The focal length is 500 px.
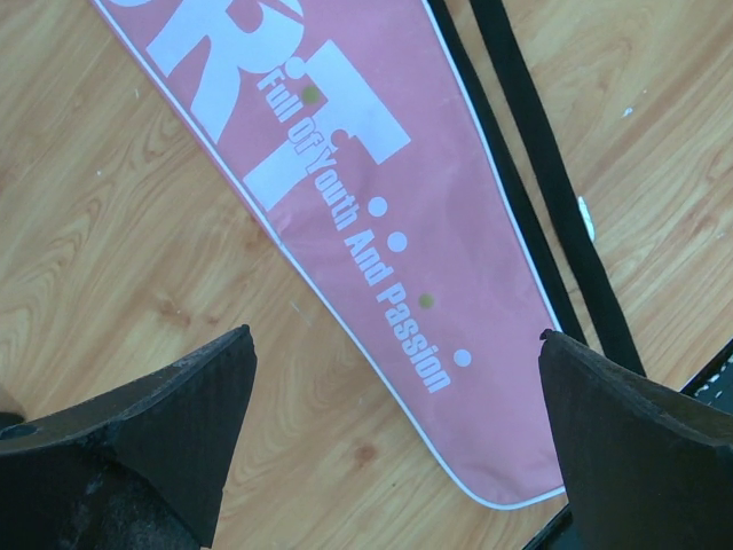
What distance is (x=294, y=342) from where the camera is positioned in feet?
1.123

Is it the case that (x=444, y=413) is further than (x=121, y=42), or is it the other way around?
(x=121, y=42)

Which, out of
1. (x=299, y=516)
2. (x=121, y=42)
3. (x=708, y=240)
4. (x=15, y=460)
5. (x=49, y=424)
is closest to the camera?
(x=15, y=460)

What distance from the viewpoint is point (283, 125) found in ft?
1.060

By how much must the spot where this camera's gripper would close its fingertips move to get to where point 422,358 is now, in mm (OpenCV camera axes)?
(24, 30, 142)

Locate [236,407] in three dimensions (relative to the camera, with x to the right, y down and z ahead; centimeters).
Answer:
(-3.4, 3.5, 13.4)

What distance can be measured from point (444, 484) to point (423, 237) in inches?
6.41

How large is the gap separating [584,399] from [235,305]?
28.0 centimetres

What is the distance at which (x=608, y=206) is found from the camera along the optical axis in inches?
11.60

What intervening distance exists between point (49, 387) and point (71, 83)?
0.228 meters

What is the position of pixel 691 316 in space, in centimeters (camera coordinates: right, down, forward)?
(19.6, 2.5, 28.4)

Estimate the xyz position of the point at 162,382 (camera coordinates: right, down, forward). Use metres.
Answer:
(-0.041, 0.021, 0.101)

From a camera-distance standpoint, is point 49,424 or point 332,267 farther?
point 332,267

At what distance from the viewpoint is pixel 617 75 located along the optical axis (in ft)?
0.959

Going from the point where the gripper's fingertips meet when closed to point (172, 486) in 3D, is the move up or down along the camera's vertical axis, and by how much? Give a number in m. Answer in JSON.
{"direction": "down", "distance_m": 0.021}

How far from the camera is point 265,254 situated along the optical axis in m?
0.347

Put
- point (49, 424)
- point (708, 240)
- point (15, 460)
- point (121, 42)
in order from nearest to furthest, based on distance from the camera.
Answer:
point (15, 460) < point (49, 424) < point (708, 240) < point (121, 42)

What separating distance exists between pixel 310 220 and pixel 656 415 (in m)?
0.256

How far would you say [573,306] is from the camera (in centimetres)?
29.9

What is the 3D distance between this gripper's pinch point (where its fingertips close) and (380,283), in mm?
150

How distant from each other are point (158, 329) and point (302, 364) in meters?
0.111

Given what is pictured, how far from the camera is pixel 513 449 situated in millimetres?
284

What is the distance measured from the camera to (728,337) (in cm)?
27.9

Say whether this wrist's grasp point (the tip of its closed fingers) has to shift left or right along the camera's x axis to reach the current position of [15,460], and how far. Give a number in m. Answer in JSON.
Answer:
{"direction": "left", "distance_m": 0.049}

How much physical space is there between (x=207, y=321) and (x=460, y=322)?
0.182 m

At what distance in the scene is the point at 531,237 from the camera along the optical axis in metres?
0.296

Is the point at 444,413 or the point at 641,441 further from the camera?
the point at 444,413
